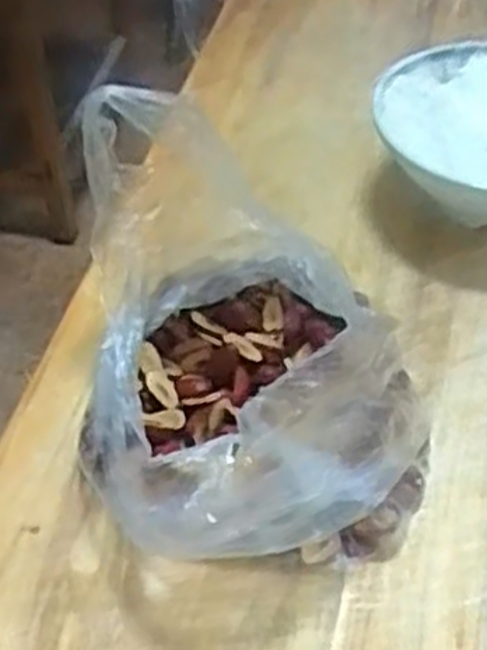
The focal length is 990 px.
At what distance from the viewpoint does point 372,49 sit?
1.060m

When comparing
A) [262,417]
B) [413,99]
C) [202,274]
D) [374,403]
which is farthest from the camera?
[413,99]

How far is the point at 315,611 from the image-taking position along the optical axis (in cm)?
56.2

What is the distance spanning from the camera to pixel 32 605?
567mm

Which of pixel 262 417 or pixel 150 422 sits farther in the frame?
pixel 150 422

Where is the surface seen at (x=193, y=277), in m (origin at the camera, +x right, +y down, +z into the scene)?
(-0.034, -0.032, 0.693)

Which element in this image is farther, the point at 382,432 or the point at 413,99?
the point at 413,99

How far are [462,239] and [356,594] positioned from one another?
1.119 ft

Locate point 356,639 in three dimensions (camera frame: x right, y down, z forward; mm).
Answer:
(64, 179, 548)

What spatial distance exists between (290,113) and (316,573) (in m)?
0.497

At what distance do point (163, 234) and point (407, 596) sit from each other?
28.3cm

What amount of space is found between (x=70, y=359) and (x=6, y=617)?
20.1 centimetres

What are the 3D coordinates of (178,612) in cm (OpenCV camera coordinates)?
(-3.8, 16.7, 56.1)

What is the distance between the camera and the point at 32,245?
88.05 inches

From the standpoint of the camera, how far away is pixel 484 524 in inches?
23.77

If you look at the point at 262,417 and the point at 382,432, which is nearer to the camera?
the point at 262,417

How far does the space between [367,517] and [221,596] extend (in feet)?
0.319

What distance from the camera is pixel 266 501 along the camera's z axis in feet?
1.674

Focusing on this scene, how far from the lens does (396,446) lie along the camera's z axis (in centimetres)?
58.5

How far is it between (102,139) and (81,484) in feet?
0.710

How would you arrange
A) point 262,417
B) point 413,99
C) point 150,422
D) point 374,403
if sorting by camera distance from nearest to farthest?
point 262,417 < point 374,403 < point 150,422 < point 413,99

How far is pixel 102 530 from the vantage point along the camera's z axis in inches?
23.91

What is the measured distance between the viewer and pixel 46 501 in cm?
62.0
